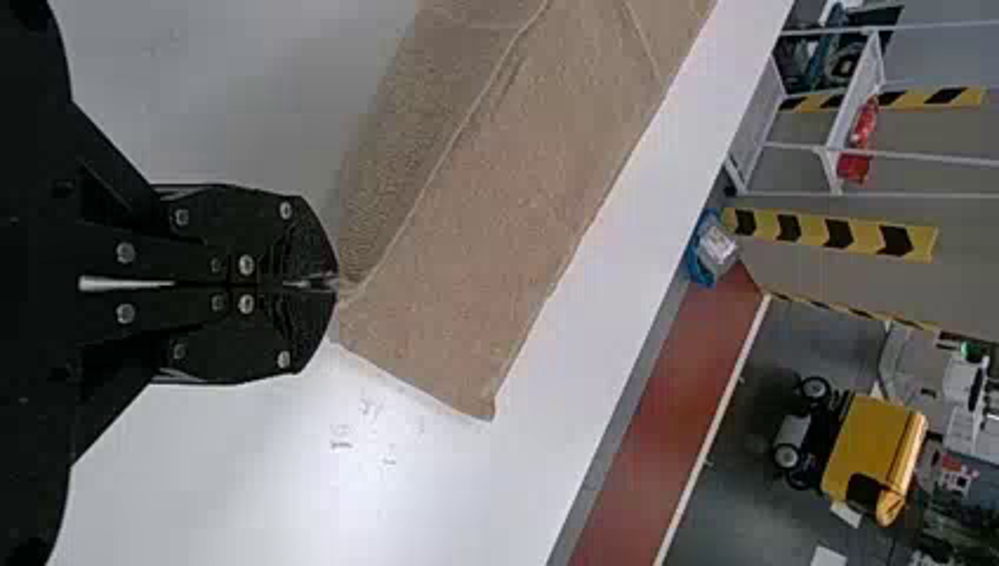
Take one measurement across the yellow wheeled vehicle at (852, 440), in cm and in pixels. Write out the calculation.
Physical span ≈ 73.0 cm
Edges: (830, 497), (870, 396)
Span in pixels = √((870 − 830)² + (497 − 396)²) = 109 px
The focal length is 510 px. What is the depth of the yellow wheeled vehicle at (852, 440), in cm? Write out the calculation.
Depth = focal length × physical span ÷ span in pixels = 510 × 73.0 ÷ 109 = 341.6 cm
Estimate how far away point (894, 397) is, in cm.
600.4
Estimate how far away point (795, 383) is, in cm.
372.0
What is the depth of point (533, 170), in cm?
42.8
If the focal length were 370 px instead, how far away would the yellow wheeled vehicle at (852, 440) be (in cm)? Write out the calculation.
Depth = focal length × physical span ÷ span in pixels = 370 × 73.0 ÷ 109 = 247.8 cm
